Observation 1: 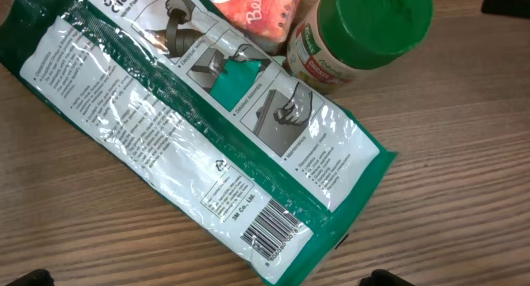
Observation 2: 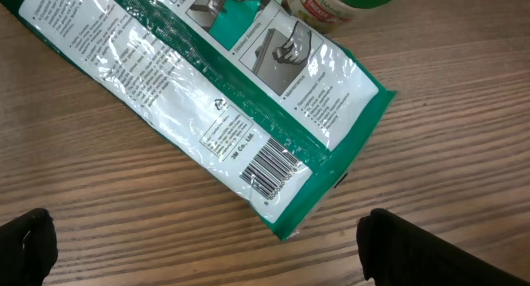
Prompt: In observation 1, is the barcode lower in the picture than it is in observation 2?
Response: Yes.

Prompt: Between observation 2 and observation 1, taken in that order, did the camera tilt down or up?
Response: Up.

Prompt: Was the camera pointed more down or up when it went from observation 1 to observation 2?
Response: Down.

